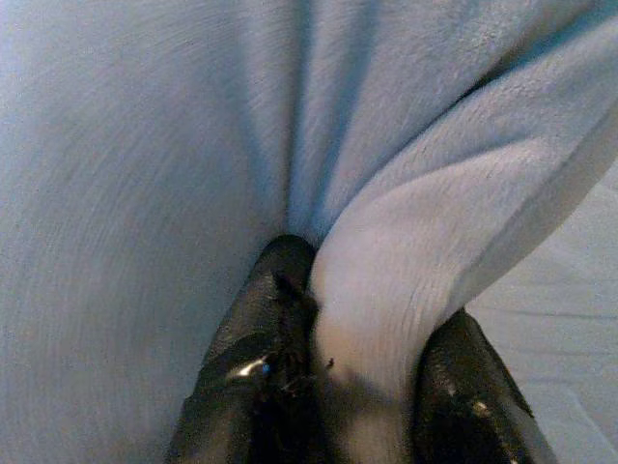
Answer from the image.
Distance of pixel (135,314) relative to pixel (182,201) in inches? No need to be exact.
1 in
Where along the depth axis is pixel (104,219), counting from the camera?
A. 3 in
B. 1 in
A.
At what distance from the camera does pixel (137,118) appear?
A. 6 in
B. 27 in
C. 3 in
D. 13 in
C.
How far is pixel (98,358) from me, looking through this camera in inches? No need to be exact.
3 in
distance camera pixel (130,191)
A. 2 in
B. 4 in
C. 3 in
C.
